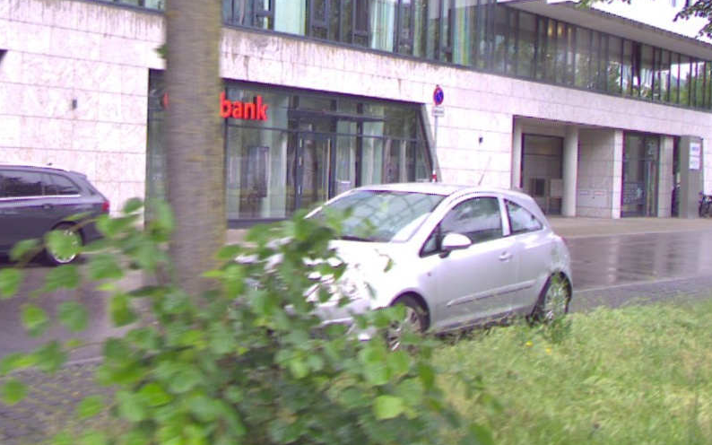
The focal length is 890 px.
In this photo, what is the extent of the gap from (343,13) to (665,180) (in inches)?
849

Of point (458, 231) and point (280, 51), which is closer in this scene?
point (458, 231)

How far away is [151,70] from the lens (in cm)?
1921

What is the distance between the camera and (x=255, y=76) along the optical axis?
2137 cm

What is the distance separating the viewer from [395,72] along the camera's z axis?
25.6 meters

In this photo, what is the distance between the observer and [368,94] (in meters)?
25.0

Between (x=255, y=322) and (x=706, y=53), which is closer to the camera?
(x=255, y=322)

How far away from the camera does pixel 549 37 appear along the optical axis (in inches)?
1277

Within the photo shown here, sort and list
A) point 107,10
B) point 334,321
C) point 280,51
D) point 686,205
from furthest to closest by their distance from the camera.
1. point 686,205
2. point 280,51
3. point 107,10
4. point 334,321

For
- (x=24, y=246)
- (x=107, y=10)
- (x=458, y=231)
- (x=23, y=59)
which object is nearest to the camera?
(x=24, y=246)

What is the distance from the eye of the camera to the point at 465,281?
26.1ft

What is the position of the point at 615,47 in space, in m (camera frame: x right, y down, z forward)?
(9.96, -6.67, 37.38)

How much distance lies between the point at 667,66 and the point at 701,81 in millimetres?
2763

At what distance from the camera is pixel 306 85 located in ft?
74.9

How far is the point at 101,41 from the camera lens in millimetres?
17923

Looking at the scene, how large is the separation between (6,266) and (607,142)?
36407 mm

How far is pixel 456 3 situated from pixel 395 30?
3111mm

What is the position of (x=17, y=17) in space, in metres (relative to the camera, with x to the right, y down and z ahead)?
(-6.56, -3.85, 16.38)

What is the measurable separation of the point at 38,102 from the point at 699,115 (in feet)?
108

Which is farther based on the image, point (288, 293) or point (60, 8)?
point (60, 8)

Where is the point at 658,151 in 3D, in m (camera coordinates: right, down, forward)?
(12.60, -2.99, 41.08)

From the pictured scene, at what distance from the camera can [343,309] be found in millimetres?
6978

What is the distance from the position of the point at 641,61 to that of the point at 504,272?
32.1 m
